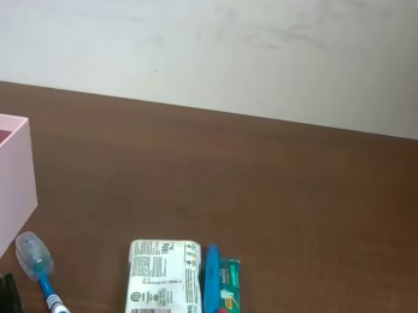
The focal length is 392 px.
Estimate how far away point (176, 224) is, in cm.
37.5
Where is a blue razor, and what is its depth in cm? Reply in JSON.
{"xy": [211, 286], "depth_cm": 27.9}
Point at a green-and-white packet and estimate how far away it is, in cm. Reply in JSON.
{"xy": [165, 297], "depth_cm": 26.0}
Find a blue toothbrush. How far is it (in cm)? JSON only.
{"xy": [56, 301], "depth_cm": 26.6}
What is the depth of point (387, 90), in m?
0.603
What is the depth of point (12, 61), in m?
0.606
